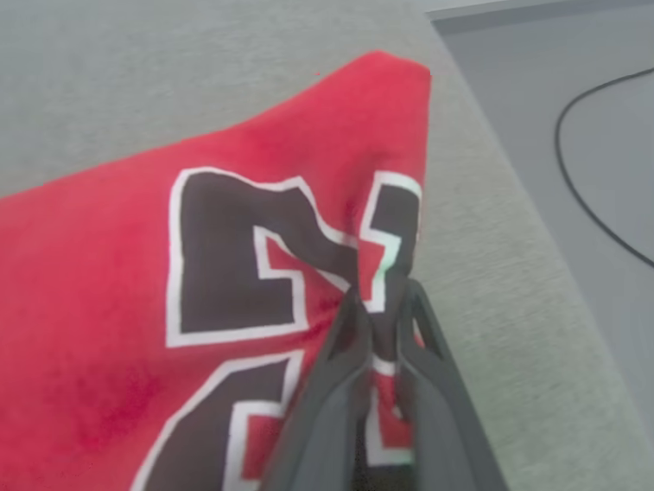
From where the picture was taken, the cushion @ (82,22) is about 10.0 inches away.
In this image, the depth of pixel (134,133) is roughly 9.1 inches.
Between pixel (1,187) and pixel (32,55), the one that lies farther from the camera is pixel (32,55).
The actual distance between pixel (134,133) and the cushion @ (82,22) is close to 3.4 inches.
